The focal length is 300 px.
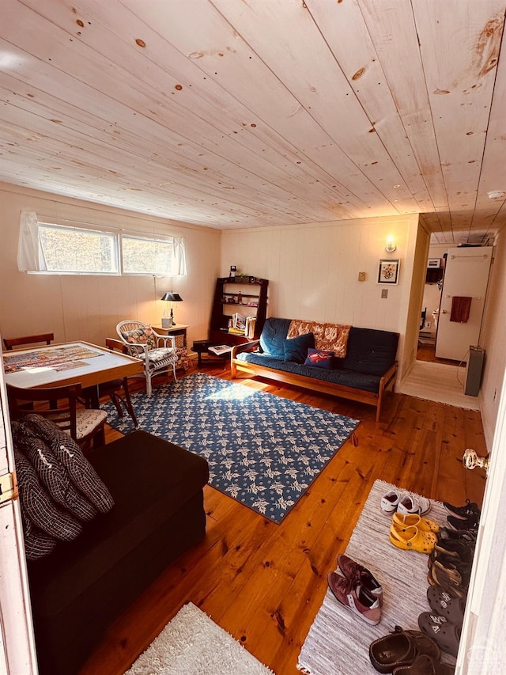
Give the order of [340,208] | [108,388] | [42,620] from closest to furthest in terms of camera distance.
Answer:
[42,620] < [108,388] < [340,208]

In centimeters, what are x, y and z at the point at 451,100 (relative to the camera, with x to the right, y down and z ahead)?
(88, -105, 135)

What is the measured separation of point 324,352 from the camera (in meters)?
4.23

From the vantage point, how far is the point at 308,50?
1097 millimetres

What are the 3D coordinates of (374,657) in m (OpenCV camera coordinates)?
(0.50, 1.32, 1.25)

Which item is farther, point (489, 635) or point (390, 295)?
point (390, 295)

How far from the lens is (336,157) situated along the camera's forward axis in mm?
2023

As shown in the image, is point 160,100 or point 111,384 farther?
point 111,384

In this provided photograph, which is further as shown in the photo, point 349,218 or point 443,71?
point 349,218

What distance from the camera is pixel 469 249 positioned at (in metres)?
5.53

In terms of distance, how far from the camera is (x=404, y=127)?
5.24 ft

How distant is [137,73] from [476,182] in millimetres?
2542

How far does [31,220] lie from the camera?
329cm

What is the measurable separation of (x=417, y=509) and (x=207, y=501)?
4.70 feet

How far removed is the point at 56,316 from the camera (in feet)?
12.0

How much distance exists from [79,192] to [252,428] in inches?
125

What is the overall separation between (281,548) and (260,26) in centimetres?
240

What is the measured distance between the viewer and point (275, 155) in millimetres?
2027

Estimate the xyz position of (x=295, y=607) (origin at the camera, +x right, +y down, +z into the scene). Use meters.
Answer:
(0.21, 1.31, 1.48)

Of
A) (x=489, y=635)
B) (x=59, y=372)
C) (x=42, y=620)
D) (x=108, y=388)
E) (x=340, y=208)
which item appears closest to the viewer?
(x=489, y=635)

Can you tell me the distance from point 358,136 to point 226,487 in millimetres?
2454

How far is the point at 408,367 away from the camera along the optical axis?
4.78 meters

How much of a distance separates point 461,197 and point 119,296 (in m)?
4.20
